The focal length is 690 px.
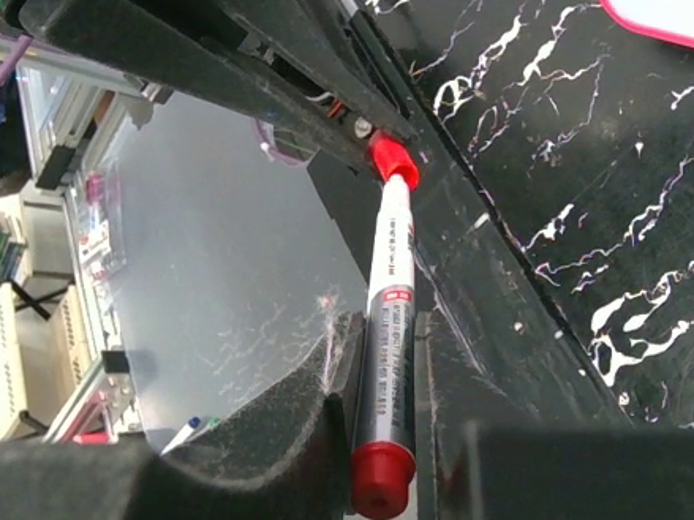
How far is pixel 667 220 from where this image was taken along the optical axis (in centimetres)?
35.5

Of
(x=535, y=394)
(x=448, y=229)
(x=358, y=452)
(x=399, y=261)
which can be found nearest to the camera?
(x=358, y=452)

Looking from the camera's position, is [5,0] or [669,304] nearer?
[5,0]

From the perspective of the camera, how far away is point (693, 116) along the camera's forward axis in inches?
13.72

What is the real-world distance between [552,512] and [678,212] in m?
0.36

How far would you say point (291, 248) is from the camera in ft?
2.02

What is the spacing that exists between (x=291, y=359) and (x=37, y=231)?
227.6 centimetres

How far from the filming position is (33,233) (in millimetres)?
2588

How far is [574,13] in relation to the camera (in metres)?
0.41

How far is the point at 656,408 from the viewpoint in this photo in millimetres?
350

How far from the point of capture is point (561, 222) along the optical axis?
1.330 ft

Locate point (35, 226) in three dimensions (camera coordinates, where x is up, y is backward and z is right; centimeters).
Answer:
(12.2, -261.0, -111.3)

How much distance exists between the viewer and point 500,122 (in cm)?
45.0

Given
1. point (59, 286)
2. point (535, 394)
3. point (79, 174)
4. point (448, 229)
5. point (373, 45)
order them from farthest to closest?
point (59, 286) > point (79, 174) > point (373, 45) > point (448, 229) > point (535, 394)

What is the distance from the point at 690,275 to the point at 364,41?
0.33 meters

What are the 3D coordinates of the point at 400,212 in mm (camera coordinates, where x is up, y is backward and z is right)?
(13, -187, 15)

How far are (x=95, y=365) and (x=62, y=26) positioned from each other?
0.74 meters

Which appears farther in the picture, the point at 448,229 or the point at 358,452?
the point at 448,229

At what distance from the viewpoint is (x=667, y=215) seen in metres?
0.35

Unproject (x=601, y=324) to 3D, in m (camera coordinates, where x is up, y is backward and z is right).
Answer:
(-0.037, -0.379, 0.146)

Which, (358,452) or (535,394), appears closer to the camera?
(358,452)

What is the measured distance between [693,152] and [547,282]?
4.46 inches

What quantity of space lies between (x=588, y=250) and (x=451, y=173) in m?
0.13
